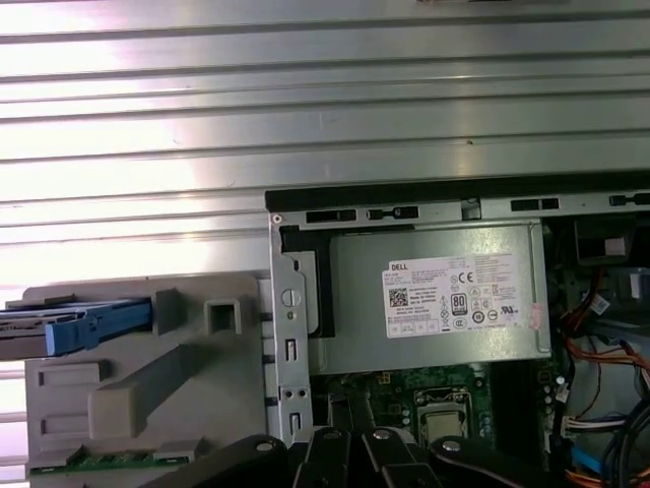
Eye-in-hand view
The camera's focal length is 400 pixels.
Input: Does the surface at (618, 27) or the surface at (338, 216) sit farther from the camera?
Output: surface at (618, 27)
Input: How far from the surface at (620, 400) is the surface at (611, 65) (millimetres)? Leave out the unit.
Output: 318
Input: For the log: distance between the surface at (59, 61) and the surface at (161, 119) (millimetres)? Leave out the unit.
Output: 114
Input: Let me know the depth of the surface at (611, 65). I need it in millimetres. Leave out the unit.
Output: 394
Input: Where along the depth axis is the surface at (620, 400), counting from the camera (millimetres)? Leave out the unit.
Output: 345
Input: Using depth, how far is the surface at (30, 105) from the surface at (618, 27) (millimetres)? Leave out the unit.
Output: 578
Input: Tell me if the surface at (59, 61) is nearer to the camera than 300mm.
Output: No.
